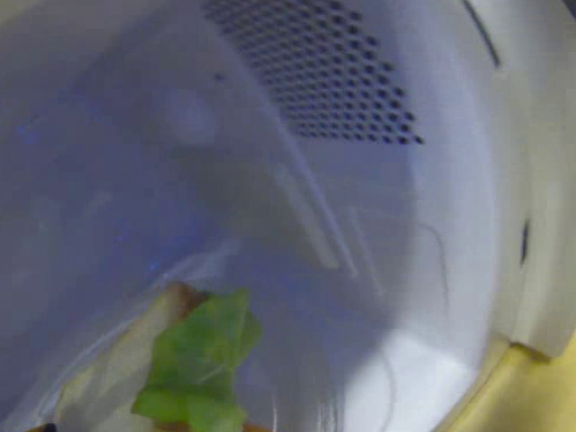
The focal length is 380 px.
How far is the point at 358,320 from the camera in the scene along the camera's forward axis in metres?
0.175

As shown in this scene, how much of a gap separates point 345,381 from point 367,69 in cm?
14.2

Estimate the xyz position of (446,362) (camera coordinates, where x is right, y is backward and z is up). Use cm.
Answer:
(7.8, -14.5, -6.6)

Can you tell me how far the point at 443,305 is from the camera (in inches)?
5.12

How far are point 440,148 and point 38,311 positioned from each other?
0.245 metres

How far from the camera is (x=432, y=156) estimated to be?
0.301ft

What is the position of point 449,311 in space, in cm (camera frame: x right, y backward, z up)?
(6.5, -12.9, -3.6)

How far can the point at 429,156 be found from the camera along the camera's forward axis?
0.092 meters

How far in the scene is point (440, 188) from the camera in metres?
0.098

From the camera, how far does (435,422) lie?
5.08 inches

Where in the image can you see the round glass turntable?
(337, 392)

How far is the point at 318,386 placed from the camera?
0.518 ft

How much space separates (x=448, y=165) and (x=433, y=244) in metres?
0.035

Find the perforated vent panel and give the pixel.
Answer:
(314,52)

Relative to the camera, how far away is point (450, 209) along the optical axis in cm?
10.0
